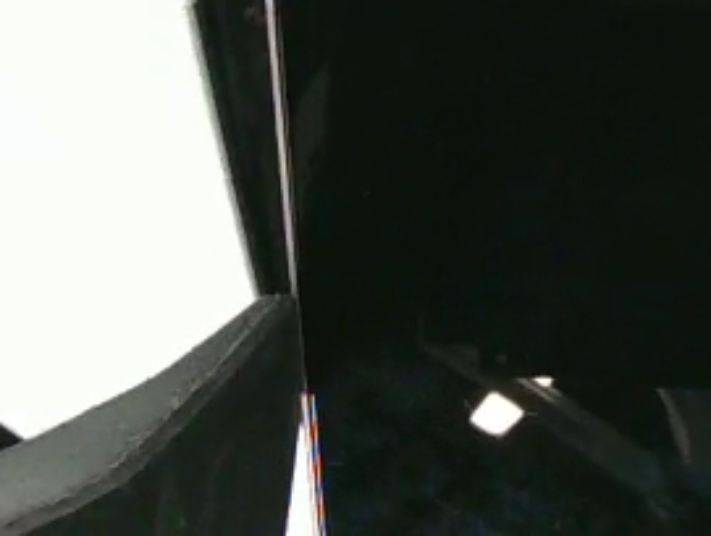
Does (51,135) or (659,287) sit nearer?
(659,287)

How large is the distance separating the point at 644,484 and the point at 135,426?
8.2 cm

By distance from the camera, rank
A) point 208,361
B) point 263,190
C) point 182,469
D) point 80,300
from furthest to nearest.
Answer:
point 80,300 → point 263,190 → point 208,361 → point 182,469

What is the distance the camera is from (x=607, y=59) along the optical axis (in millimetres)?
127

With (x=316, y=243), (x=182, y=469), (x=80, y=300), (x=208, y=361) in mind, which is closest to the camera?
(x=182, y=469)

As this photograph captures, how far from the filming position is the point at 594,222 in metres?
0.137

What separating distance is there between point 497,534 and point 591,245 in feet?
0.165

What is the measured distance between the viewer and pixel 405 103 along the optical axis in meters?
0.136

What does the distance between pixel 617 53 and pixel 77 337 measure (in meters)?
0.150

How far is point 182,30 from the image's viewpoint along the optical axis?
20.1cm

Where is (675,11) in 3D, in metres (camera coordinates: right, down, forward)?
(0.040, -0.032, 0.123)

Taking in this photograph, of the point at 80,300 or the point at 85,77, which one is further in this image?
the point at 80,300

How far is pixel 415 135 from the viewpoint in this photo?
138mm

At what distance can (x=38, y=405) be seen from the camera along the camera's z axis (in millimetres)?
249

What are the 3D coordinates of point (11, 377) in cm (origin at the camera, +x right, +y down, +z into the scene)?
(-7.4, 2.4, 24.7)

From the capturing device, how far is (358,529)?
16.4cm

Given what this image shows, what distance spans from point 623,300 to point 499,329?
1.8cm

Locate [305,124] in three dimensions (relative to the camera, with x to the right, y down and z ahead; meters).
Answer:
(-0.006, -0.019, 0.141)

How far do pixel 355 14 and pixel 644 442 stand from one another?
0.243 feet

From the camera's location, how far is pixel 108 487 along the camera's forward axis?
87 millimetres

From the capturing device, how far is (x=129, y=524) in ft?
0.278

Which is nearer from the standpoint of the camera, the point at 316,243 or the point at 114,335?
the point at 316,243

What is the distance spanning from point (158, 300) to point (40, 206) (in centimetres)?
3.0
